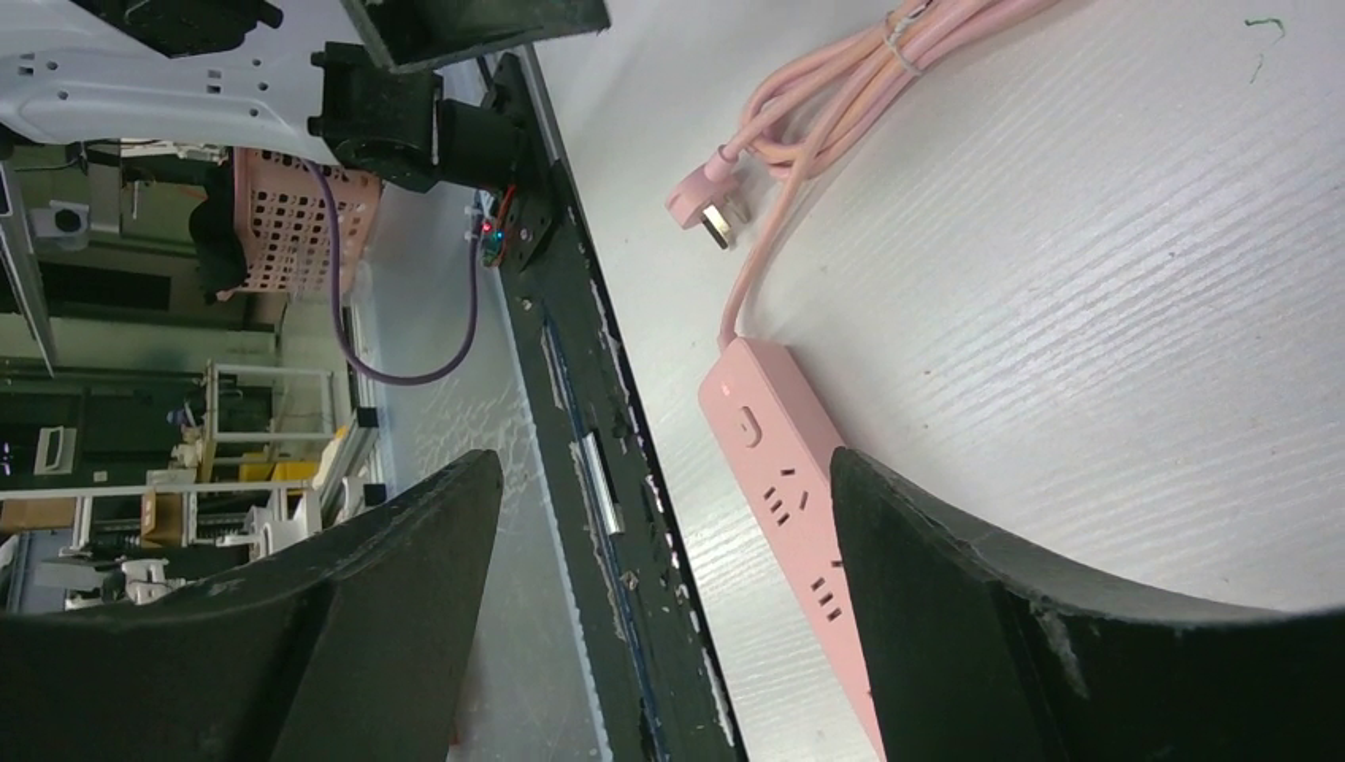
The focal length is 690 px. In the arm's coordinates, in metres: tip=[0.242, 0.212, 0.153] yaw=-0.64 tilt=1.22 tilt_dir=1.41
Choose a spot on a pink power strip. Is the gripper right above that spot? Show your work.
Pink power strip: at (773, 427)
Where the gripper would land: (992, 458)
Error right in the image ~ -0.080 m
Error up in the image ~ 0.013 m
Image right, in the arm's axes = (cos(yaw), sin(yaw)) = (cos(-0.64), sin(-0.64)) = (0.802, -0.597)
Image up, in the arm's axes = (-sin(yaw), cos(yaw)) = (0.597, 0.802)
Move = error right * image right + error up * image up = -0.080 * (0.802, -0.597) + 0.013 * (0.597, 0.802) = (-0.056, 0.058) m
Target = tip + move = (0.242, 0.212) + (-0.056, 0.058) = (0.186, 0.270) m
Length of the move = sqrt((-0.056)**2 + 0.058**2) = 0.081 m
Lined up (within 0.02 m)? 0.081 >= 0.02, so no
